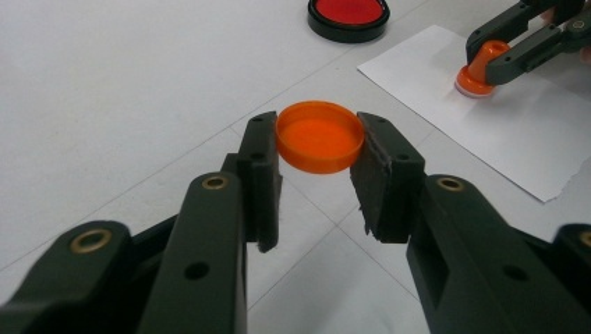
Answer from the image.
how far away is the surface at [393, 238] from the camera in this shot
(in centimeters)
9.1 cm.

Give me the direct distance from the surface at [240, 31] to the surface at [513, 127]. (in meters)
0.216 m.

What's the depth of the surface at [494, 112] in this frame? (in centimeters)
20.7 cm.

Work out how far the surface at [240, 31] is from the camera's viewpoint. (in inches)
9.9 in.

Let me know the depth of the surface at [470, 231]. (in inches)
2.4 in.

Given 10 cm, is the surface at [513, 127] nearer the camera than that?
No.

